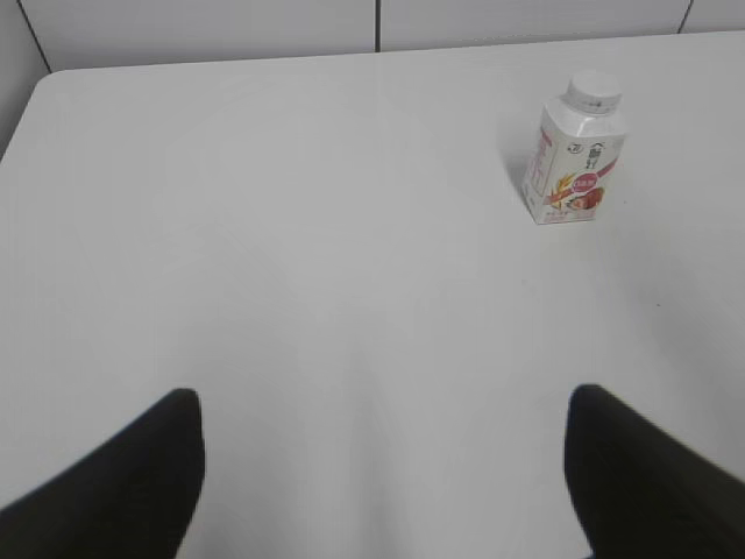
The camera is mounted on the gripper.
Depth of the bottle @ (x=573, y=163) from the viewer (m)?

0.429 meters.

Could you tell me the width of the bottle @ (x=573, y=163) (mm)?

58 millimeters.

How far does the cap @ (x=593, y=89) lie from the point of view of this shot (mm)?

405 millimeters.

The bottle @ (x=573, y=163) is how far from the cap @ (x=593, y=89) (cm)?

5.4 centimeters.

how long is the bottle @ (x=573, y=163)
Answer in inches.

4.7 inches.

